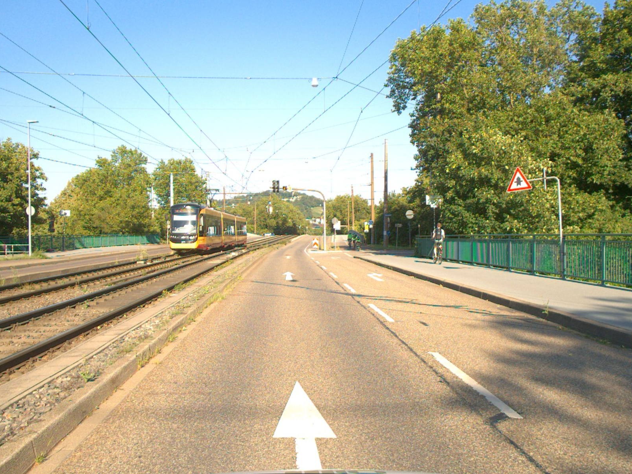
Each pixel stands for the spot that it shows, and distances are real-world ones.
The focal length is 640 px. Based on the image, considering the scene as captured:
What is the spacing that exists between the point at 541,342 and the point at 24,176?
146ft

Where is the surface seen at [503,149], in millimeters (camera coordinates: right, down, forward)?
(9286, -4133, 31748)

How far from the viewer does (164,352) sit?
8.26m

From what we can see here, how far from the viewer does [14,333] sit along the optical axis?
10135 millimetres

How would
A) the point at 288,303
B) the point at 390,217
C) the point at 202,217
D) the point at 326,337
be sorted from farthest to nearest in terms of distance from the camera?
the point at 390,217 → the point at 202,217 → the point at 288,303 → the point at 326,337

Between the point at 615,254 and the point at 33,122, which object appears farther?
the point at 33,122

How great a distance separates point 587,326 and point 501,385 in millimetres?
4725

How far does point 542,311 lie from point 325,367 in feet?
22.0

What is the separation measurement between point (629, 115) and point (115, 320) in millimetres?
39137

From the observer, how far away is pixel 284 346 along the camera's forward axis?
881 centimetres

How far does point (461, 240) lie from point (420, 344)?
2312 cm

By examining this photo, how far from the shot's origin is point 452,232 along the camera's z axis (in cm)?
3627

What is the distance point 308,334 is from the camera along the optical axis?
996 cm

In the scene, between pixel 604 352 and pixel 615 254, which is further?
pixel 615 254

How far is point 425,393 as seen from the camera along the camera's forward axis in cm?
632

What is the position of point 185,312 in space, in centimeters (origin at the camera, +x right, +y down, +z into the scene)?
(-231, 128, 1127)

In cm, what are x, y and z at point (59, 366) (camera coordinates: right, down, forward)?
(-273, 132, 674)

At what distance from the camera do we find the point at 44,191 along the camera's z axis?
52236 millimetres

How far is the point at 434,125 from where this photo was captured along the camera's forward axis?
41.6 m

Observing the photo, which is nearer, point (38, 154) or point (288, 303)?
point (288, 303)

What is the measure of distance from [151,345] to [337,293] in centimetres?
927

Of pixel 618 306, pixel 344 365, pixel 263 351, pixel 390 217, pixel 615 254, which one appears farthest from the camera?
pixel 390 217

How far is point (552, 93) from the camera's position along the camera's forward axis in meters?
41.5
